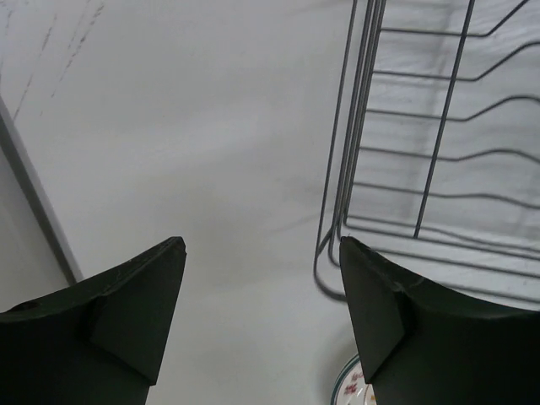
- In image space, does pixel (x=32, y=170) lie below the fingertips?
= no
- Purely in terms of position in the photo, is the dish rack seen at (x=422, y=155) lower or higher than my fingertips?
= higher
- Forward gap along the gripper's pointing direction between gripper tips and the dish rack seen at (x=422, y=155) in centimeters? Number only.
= 13.4
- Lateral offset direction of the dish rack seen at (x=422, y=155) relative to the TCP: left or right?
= right
